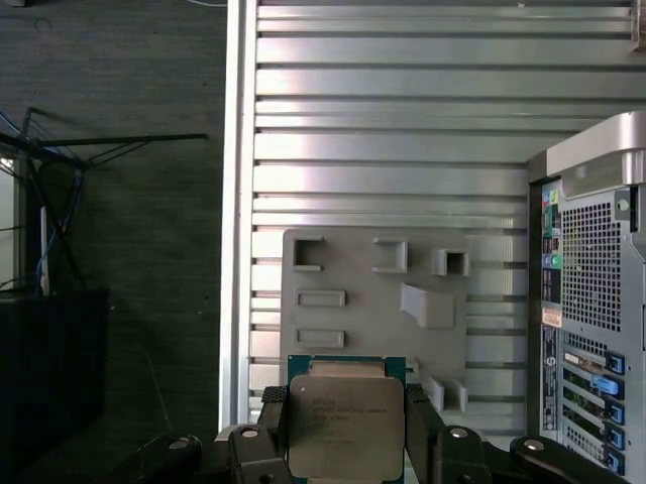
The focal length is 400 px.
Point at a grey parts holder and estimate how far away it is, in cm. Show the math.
Location: (375, 299)
Edge pixels: (280, 305), (464, 312)
Size in the image = sqrt((464 - 280)**2 + (312 - 305)**2) = 184 px
Real size ~ 21.6 cm
Distance from the camera = focal length * real size / size in the image = 400 * 21.6 / 184 = 47.0 cm
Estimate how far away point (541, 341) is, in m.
0.455
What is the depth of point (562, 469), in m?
0.097
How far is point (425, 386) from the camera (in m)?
0.467
